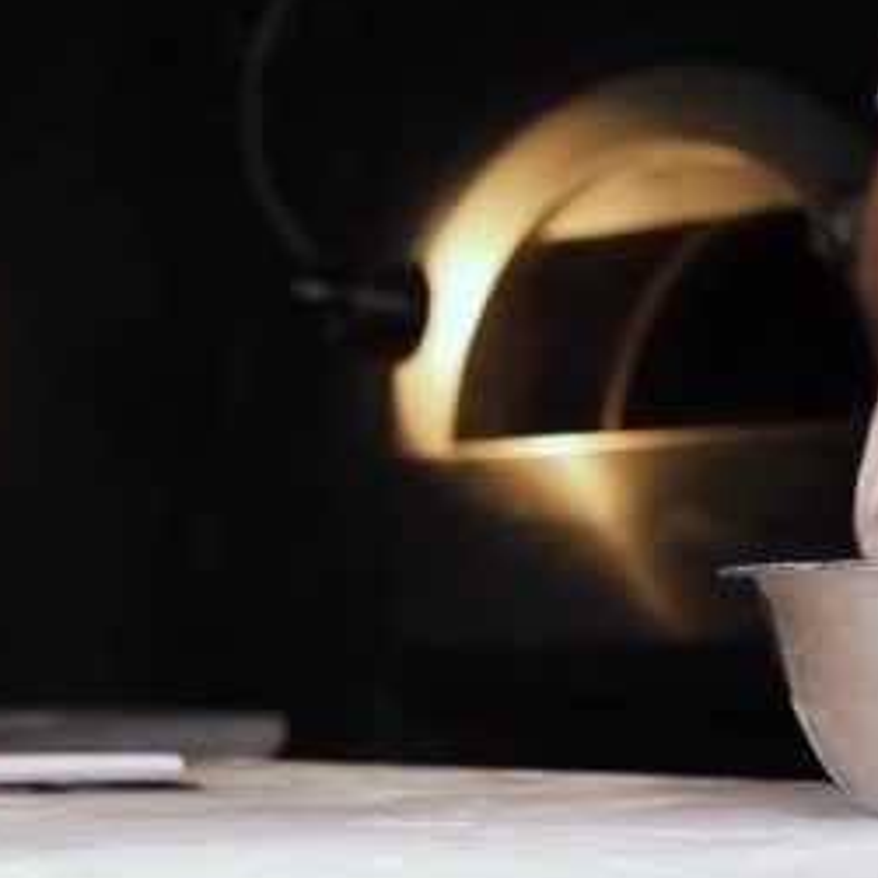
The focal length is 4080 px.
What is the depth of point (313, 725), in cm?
410.8
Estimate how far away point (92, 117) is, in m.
4.212
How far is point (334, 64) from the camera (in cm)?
411.1
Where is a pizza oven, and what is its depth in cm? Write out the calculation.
Position in the image: (631, 369)
Edge pixels: (512, 641), (757, 82)
Apparent size = √((757 − 512)² + (641 − 82)²) = 610 px
Physical size ≈ 55.5 cm
Distance from the camera = focal length × physical size ÷ apparent size = 4080 × 55.5 ÷ 610 = 371.2 cm
